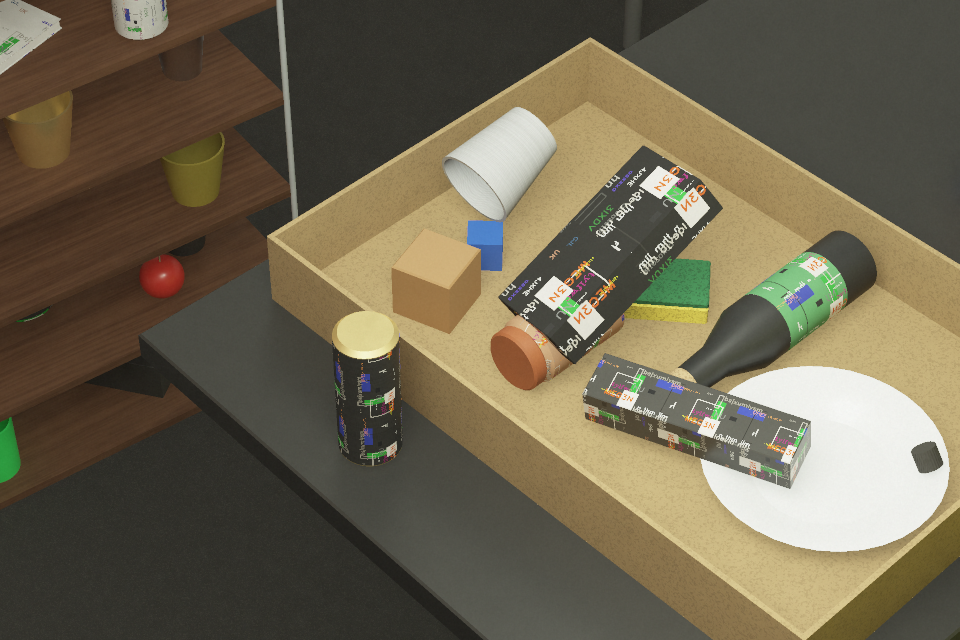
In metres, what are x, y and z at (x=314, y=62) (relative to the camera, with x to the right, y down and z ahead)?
(-0.266, -0.414, 3.645)

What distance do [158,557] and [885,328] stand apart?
1257 mm

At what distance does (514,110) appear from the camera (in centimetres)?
200.7

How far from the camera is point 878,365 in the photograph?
1.94 m

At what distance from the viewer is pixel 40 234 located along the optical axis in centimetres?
288.1

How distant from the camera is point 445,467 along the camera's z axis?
6.090 feet

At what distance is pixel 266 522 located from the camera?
2.96 m

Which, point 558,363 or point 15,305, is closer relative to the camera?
point 558,363

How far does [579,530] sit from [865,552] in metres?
0.23

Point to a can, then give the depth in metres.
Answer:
(367, 388), 1.786 metres

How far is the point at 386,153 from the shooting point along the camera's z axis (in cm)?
348.6

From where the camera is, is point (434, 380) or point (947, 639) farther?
point (434, 380)

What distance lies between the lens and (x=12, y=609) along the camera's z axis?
9.374ft

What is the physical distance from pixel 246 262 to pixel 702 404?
1.36 m

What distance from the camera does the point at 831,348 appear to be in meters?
1.95

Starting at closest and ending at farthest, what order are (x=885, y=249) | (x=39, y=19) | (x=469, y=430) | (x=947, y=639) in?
(x=947, y=639) < (x=469, y=430) < (x=885, y=249) < (x=39, y=19)

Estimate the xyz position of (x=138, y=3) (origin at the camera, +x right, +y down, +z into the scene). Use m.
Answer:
(-0.395, -0.366, 2.621)

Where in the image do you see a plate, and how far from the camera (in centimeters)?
(841, 465), 185.0 centimeters

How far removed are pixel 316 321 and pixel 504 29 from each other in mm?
1825
